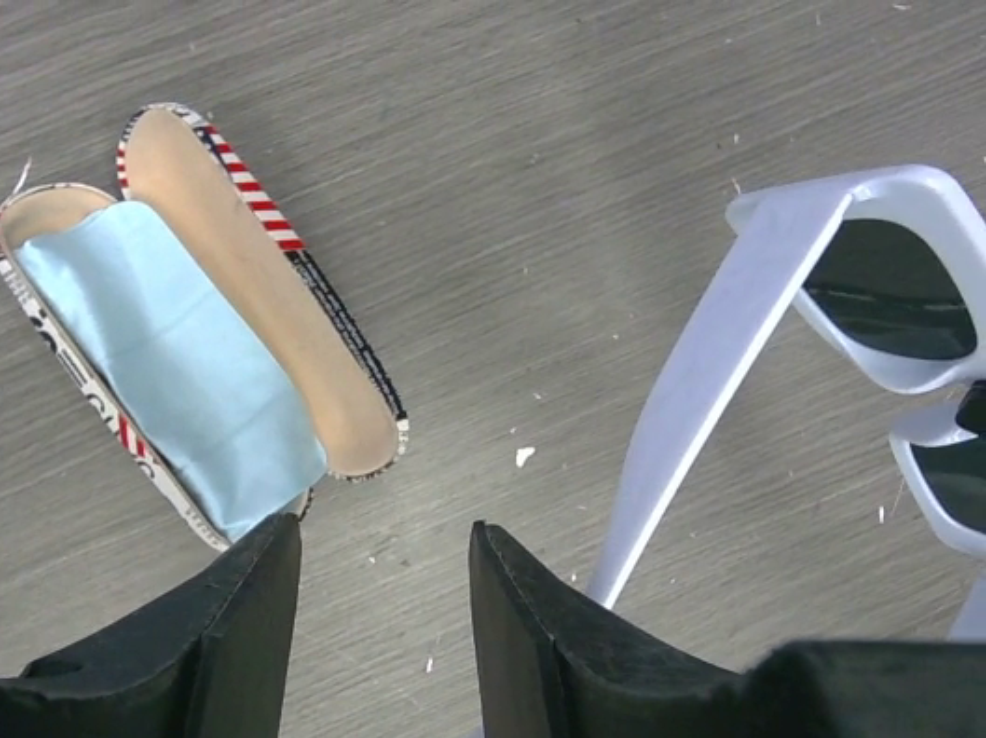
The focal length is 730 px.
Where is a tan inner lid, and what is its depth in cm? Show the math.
Pixel: (174, 176)
Endpoints: (136, 126), (384, 465)
Size in pixels = √((384 - 136)² + (465 - 126)²) = 420 px
Real size ≈ 15.6 cm
Depth = focal length × real size / size in pixels = 730 × 15.6 / 420 = 27.1 cm
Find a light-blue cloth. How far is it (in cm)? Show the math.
Pixel: (202, 386)
Endpoints: (77, 226), (291, 502)
Size in pixels = √((291 - 77)² + (502 - 226)²) = 349 px
Real size ≈ 13.5 cm
Depth = focal length × real size / size in pixels = 730 × 13.5 / 349 = 28.2 cm
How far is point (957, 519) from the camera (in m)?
0.204
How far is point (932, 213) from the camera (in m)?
0.127
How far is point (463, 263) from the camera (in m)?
0.316
